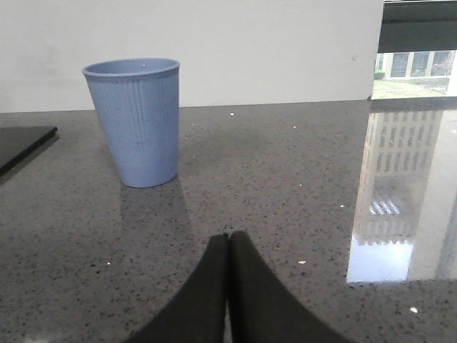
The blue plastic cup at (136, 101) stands 106 mm high.
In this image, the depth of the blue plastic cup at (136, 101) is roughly 283 mm.
